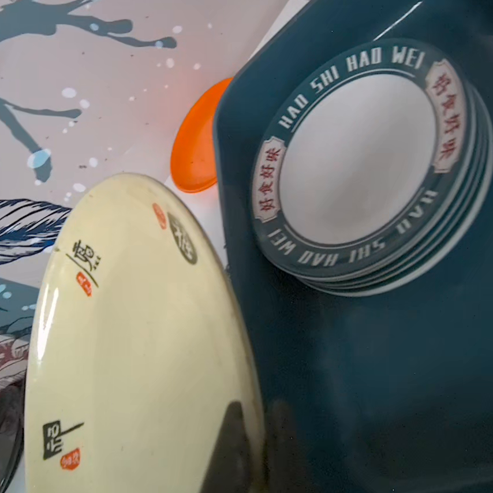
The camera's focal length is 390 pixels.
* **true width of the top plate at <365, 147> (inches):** 6.9
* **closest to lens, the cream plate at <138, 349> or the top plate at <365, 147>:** cream plate
